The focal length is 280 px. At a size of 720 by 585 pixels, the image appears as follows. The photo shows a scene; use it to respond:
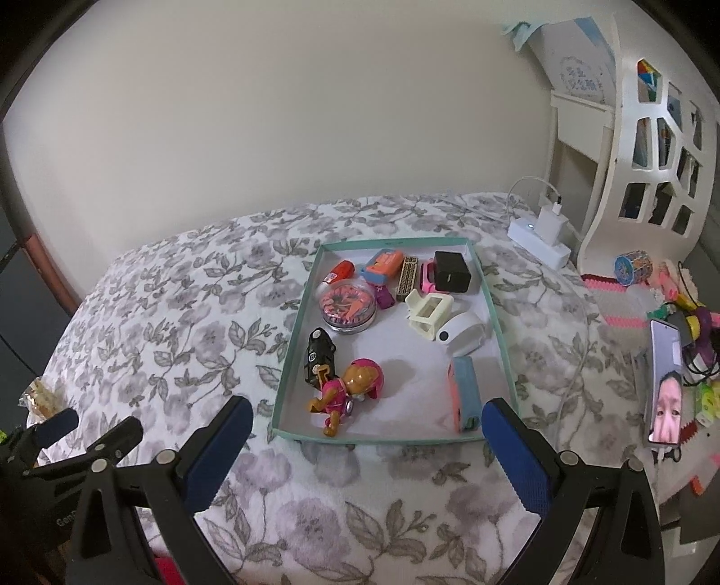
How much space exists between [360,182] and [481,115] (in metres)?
0.318

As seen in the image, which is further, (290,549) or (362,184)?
(362,184)

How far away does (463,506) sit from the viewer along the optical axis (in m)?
0.190

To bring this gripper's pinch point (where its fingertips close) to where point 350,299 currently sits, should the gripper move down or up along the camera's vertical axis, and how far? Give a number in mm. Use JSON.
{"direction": "up", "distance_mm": 57}

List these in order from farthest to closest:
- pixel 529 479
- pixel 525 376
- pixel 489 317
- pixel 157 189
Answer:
pixel 157 189 > pixel 489 317 > pixel 525 376 > pixel 529 479

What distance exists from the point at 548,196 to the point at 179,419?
85.3cm

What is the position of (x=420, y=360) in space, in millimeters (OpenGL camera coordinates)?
(60, -46, -293)

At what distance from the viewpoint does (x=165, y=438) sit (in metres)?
0.256

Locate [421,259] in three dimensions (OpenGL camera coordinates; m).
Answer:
(0.085, 0.087, -0.403)

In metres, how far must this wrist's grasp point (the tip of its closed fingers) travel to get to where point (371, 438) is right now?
0.139

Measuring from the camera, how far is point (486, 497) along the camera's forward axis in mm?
190

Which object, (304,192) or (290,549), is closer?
(290,549)

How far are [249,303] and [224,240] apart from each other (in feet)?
0.825

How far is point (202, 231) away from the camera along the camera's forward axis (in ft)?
2.001

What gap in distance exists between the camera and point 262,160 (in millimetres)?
532

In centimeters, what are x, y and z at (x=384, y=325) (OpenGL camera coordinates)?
(2.4, -0.9, -33.2)

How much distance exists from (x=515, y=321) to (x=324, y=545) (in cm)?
32.5

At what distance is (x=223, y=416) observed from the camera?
0.086 metres

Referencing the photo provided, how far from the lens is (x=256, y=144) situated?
1.653 ft

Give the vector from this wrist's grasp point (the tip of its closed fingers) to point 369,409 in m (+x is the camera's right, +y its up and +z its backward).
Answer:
(0.003, -0.055, -0.136)

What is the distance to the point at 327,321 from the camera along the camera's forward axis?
1.077 feet

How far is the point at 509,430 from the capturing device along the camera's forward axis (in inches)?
3.24

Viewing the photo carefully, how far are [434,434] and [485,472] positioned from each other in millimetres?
63

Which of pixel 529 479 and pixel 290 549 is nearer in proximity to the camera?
pixel 529 479

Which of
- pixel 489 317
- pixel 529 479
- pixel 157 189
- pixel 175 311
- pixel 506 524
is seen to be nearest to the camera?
pixel 529 479

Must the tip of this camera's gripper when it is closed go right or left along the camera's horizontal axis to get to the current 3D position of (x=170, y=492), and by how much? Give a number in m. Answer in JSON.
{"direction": "left", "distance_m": 0.053}

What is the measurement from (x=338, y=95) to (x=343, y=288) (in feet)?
1.398
